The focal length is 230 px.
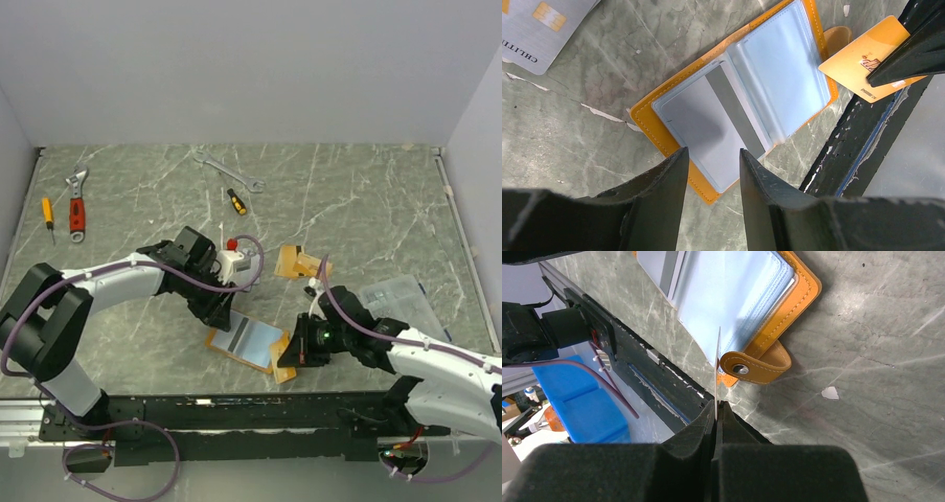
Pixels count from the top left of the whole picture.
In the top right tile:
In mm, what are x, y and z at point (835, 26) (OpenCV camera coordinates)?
(100, -90, 200)

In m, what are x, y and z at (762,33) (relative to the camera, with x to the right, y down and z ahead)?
(0.027, -0.065, 0.158)

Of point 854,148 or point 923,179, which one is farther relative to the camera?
point 923,179

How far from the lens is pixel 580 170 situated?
13.9 centimetres

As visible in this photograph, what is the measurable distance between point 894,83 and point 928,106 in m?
0.210

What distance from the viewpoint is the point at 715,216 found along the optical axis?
203mm

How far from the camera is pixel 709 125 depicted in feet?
0.524

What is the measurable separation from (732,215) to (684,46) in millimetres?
155

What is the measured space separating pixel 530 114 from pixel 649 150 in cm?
6.7

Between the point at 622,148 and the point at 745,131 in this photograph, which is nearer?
the point at 622,148

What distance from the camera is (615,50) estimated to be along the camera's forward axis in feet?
0.423

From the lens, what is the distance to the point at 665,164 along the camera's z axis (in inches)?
4.29

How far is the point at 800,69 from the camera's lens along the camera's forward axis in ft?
0.596

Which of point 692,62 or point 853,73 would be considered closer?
point 692,62

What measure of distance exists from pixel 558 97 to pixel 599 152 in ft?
0.128

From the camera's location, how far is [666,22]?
0.136 meters

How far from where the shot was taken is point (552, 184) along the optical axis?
13.5cm
